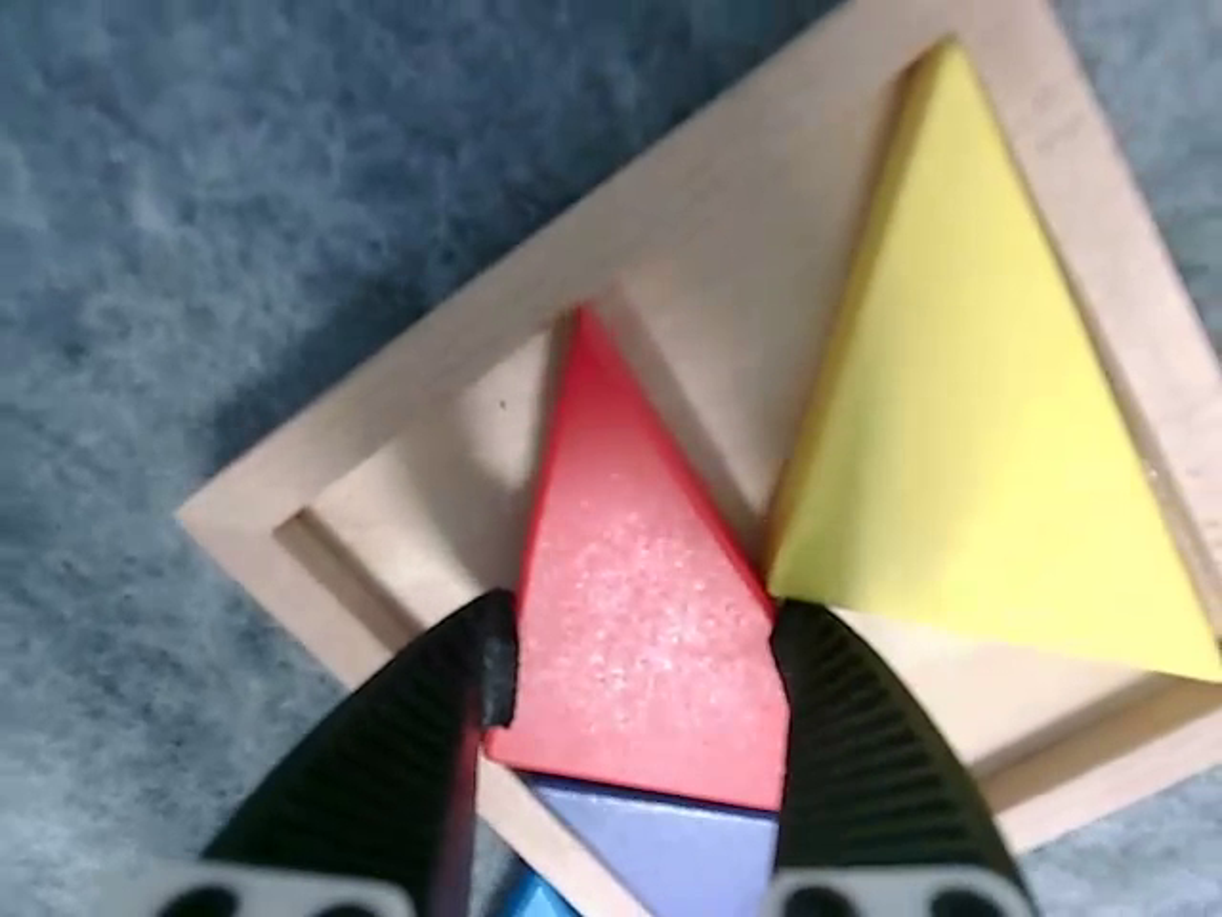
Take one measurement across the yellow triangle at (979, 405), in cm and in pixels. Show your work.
Actual size ≈ 4.3 cm
Edge pixels: (777, 489), (1096, 357)
Size in the image = sqrt((1096 - 777)^2 + (489 - 357)^2) = 345 px
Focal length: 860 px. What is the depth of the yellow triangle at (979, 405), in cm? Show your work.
Depth = focal length * actual size / size in the image = 860 * 4.3 / 345 = 10.7 cm
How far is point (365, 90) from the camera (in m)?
0.102
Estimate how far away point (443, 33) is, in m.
0.099
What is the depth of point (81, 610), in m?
0.133
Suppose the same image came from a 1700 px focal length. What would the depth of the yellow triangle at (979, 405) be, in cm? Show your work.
Depth = focal length * actual size / size in the image = 1700 * 4.3 / 345 = 21.2 cm
